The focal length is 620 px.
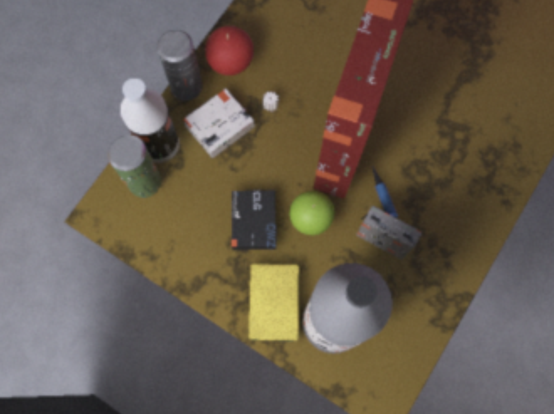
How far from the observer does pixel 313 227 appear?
0.904 meters

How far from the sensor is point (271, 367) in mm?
1780

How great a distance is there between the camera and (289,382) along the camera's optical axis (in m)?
1.768

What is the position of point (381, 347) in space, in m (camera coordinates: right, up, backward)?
(0.153, -0.207, -0.905)

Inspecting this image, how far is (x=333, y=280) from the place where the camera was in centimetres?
67.2

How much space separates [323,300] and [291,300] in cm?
23.0

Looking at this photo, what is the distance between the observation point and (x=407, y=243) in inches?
33.97

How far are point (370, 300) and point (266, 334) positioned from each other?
305 mm

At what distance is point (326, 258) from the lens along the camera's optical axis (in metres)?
0.942

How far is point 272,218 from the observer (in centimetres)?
93.2

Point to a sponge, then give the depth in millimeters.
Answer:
[274, 302], 898 millimeters

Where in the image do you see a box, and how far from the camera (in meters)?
[360,89], 0.715 meters

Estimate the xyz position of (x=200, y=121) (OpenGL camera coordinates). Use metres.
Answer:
(-0.121, 0.135, -0.976)

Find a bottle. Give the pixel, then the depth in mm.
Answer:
(148, 119), 847 mm

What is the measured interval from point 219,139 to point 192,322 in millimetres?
972

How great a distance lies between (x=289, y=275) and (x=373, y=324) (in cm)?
26.0

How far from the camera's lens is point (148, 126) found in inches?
33.66
